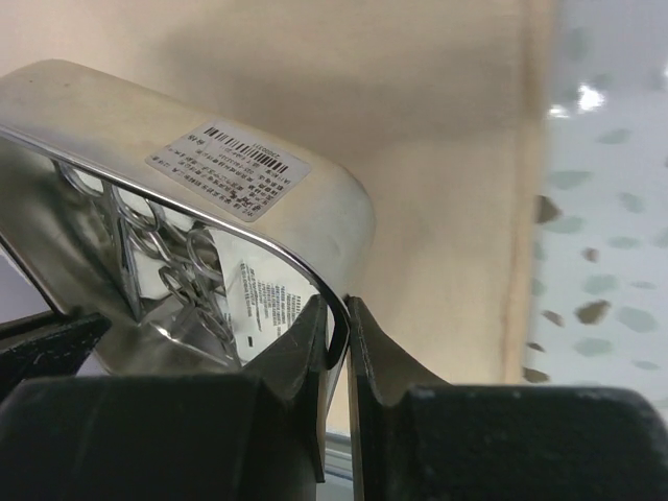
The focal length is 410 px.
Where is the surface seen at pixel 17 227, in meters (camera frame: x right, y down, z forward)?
(-0.138, -0.013, 0.172)

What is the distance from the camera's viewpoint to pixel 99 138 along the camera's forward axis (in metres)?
0.126

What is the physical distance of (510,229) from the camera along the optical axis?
20.3 centimetres

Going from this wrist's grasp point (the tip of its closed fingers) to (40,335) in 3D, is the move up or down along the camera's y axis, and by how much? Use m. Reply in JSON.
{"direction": "down", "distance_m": 0.022}

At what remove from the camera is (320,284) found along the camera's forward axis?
0.121 m

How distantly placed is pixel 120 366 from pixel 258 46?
0.192 m

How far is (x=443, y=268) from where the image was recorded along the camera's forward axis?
9.36 inches

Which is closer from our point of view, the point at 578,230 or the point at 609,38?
the point at 609,38

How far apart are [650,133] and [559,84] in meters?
0.039

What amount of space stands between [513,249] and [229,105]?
17.2cm

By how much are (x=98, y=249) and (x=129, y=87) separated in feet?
0.319

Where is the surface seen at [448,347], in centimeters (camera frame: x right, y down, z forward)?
(7.2, 6.1, 28.0)

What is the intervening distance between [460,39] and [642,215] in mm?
108

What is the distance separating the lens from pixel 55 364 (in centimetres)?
21.5

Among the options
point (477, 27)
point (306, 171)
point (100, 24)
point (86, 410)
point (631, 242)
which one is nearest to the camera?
point (86, 410)

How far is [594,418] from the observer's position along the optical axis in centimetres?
3.2

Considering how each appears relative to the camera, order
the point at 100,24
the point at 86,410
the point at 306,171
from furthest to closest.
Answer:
1. the point at 100,24
2. the point at 306,171
3. the point at 86,410

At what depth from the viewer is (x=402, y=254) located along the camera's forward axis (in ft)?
0.799

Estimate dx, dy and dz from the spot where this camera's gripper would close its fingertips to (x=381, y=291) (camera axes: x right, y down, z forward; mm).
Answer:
(27, 5, 122)

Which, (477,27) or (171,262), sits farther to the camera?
(171,262)

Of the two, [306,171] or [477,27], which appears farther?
[477,27]

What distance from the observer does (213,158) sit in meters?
0.130

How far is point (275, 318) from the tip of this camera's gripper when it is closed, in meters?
0.049

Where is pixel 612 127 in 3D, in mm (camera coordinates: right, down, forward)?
(106, -51, 160)

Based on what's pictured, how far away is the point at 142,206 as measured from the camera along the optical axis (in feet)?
0.595

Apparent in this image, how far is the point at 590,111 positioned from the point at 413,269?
12.3 centimetres

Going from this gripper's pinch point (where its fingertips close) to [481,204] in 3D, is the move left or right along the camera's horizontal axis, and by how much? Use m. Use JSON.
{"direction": "right", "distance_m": 0.070}
